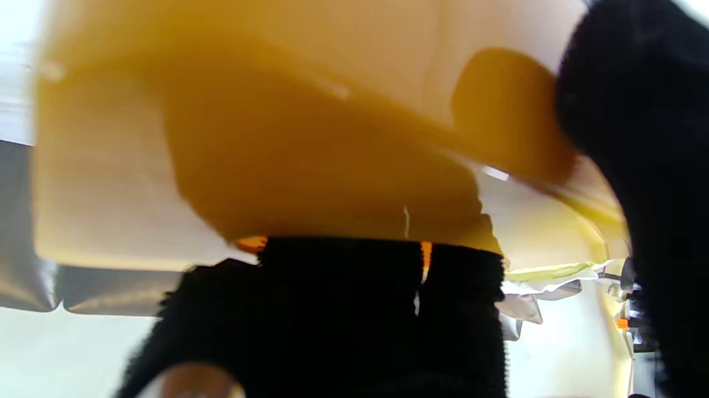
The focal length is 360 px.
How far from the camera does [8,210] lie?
396 mm

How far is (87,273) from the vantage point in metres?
0.421

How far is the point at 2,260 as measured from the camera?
38.6 cm

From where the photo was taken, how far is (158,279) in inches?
17.95

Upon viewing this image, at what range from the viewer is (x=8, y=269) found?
15.23 inches

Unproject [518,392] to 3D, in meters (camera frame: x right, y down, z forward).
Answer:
(0.340, 0.401, 0.751)

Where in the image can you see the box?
(273, 108)

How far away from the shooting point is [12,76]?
0.224 m

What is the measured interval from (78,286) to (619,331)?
1107 mm

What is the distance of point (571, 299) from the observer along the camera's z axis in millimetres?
848

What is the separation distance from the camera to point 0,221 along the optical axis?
39.1cm

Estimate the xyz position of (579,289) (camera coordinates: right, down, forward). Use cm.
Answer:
(53.2, 21.5, 86.0)
